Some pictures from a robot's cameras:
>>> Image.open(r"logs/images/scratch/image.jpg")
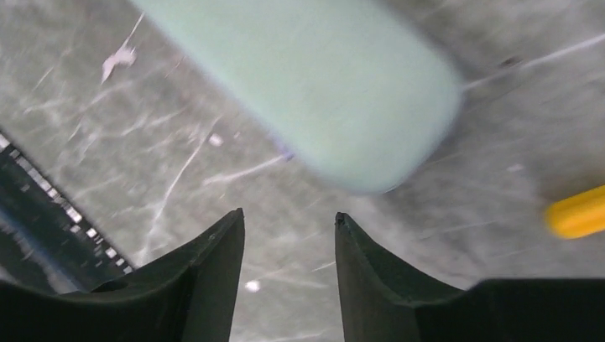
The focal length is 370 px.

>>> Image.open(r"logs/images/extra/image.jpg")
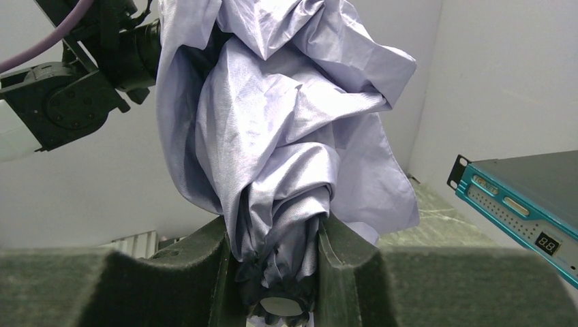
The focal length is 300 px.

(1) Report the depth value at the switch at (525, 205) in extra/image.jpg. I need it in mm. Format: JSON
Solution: {"result_mm": 268}
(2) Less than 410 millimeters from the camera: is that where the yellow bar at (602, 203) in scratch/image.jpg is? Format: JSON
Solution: {"result": true}
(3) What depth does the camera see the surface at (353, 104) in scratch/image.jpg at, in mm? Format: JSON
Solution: {"result_mm": 144}
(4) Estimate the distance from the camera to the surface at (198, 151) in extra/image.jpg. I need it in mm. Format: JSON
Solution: {"result_mm": 107}
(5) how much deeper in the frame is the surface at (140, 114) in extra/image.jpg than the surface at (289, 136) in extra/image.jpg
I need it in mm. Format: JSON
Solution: {"result_mm": 453}
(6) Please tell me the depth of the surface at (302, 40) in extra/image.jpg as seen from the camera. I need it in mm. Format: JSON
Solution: {"result_mm": 121}
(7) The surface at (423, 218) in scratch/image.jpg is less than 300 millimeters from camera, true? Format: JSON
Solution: {"result": true}
